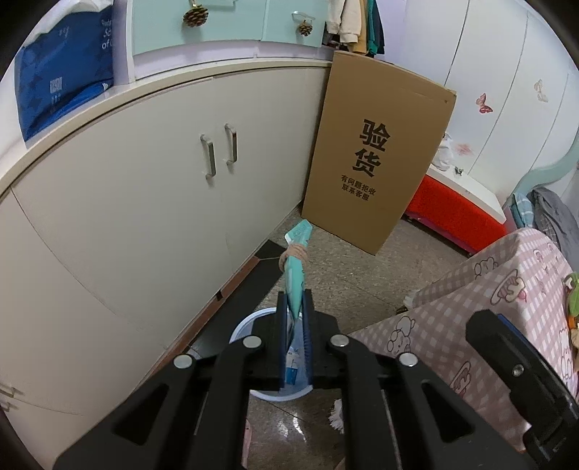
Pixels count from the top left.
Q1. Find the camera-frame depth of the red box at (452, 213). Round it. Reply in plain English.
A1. Depth: 101 cm.

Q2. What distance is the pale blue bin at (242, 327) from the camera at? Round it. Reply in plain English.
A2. About 53 cm from the camera.

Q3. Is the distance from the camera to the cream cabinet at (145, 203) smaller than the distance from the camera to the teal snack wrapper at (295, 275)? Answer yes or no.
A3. no

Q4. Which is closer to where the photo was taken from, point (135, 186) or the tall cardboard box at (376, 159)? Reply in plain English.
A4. Point (135, 186) is the nearer one.

